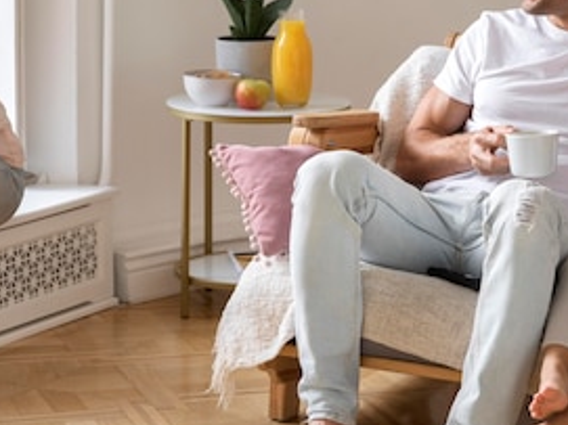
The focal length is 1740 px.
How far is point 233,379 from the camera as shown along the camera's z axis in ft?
12.2

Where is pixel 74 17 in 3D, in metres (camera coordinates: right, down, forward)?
(-0.51, -0.48, 4.25)

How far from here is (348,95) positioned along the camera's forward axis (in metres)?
4.81

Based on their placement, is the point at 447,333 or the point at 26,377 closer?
the point at 447,333

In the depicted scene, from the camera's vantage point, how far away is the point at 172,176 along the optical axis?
459cm

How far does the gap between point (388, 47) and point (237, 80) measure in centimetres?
76

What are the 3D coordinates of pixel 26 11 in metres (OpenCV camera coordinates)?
(-0.63, -0.49, 4.25)

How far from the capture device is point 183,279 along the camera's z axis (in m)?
4.30

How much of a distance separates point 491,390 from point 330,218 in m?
0.44

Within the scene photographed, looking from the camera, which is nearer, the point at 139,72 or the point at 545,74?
the point at 545,74

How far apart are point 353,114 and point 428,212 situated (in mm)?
380

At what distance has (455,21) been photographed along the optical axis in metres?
4.88

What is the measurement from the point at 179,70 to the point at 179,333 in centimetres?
75

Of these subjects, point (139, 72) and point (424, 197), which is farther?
point (139, 72)

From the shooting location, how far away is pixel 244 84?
4.11 metres

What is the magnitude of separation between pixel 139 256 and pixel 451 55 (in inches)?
45.0

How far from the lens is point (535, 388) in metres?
3.18

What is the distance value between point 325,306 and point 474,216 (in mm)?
369

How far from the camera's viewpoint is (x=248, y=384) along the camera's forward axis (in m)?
3.83

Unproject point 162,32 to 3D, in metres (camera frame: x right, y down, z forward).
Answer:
(-0.31, -0.47, 4.48)

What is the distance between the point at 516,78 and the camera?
353cm
